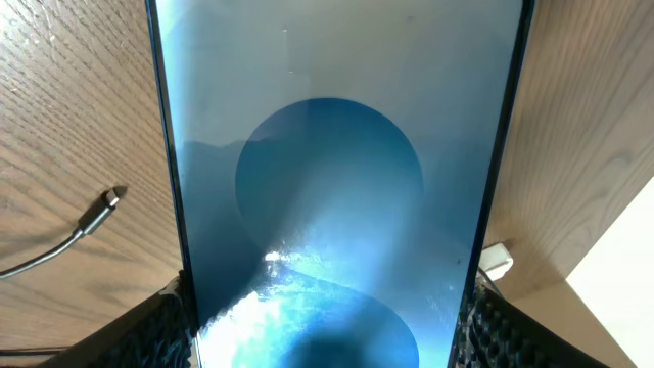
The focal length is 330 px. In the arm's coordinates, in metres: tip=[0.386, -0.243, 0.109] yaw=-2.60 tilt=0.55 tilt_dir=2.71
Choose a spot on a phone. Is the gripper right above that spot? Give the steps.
Phone: at (337, 98)
Going straight down, the gripper lands at: (326, 301)
Offset right in the picture: about 0.011 m
Offset up in the picture: about 0.052 m
Picture right, in the arm's axes = (cos(yaw), sin(yaw)) = (cos(-2.60), sin(-2.60)) = (-0.857, -0.516)
Picture up, in the arm's axes = (-sin(yaw), cos(yaw)) = (0.516, -0.857)
Move = offset right * picture right + offset up * picture up = 0.011 * (-0.857, -0.516) + 0.052 * (0.516, -0.857) = (0.017, -0.050) m
New position = tip + move = (0.386, -0.243) + (0.017, -0.050) = (0.403, -0.293) m
Distance to move = sqrt(0.017^2 + (-0.050)^2) = 0.053 m
Lined up (within 0.02 m)? 0.053 >= 0.02, so no
